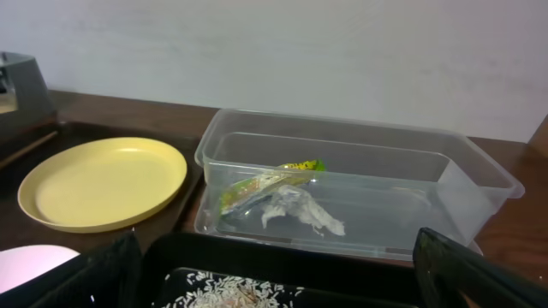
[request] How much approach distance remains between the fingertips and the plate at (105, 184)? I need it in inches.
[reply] about 9.2 inches
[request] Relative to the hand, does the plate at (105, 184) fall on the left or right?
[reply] left
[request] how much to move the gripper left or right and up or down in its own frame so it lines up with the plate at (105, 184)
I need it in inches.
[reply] 8.5 inches to the left, 4.5 inches down
